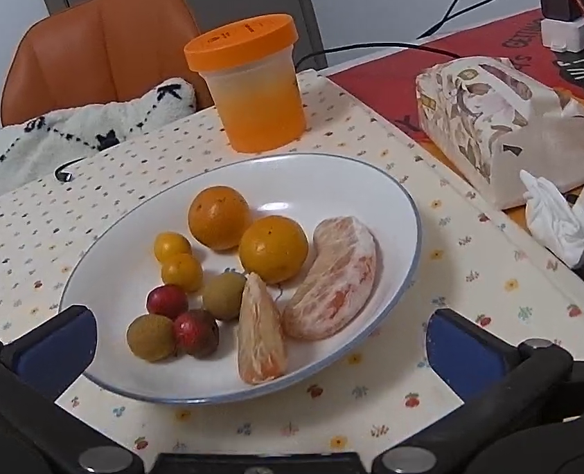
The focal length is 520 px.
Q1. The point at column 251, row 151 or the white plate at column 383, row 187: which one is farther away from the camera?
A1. The point at column 251, row 151.

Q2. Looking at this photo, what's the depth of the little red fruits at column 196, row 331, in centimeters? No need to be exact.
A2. Roughly 25 centimeters.

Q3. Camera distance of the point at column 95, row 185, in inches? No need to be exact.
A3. Roughly 20 inches.

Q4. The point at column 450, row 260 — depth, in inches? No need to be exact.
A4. Roughly 11 inches.

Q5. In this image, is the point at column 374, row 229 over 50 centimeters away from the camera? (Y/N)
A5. N.

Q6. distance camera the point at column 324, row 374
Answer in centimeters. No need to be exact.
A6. Roughly 24 centimeters.

